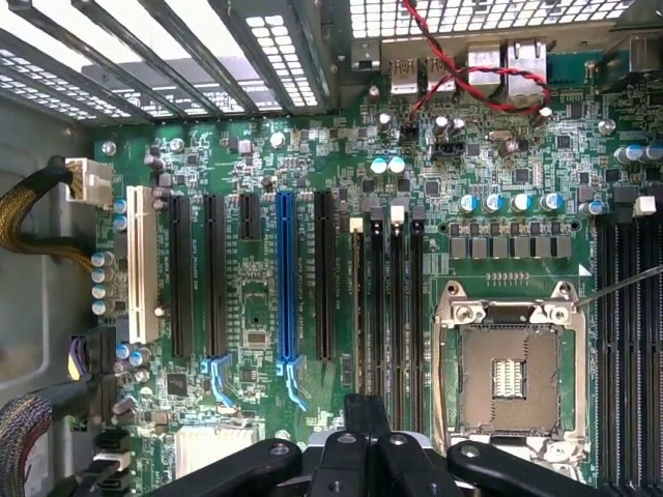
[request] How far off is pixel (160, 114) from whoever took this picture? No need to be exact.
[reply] 0.22 meters, roughly.
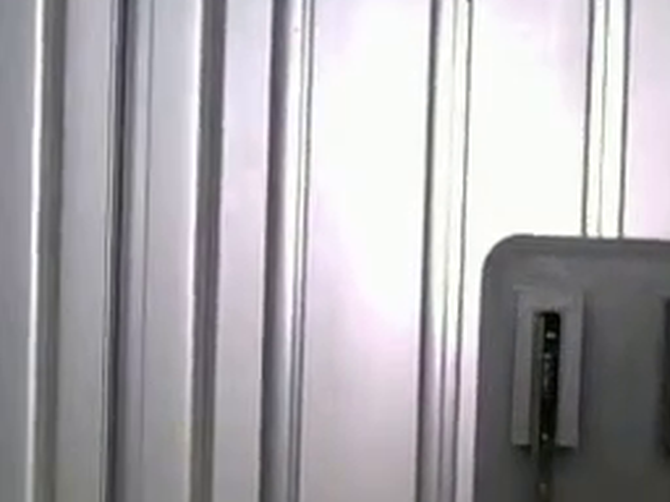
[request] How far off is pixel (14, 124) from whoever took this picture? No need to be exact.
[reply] 0.29 meters, roughly.
